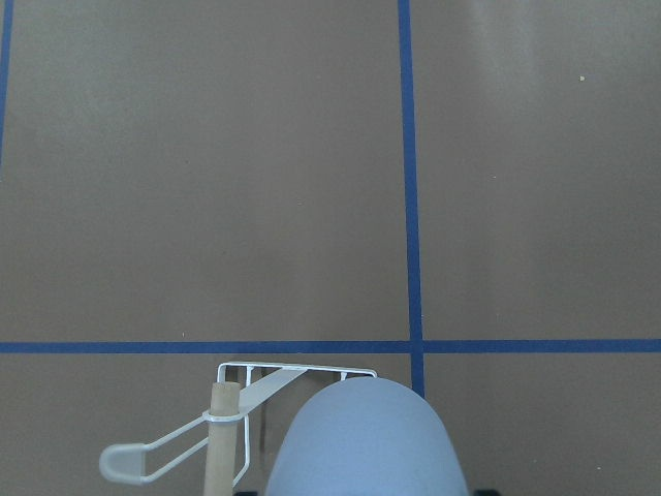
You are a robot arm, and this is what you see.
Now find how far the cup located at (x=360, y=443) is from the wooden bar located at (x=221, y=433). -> 10.5 centimetres.
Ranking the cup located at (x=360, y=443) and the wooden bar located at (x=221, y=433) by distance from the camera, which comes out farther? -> The wooden bar.
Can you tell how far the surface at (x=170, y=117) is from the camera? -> 44.8 centimetres.
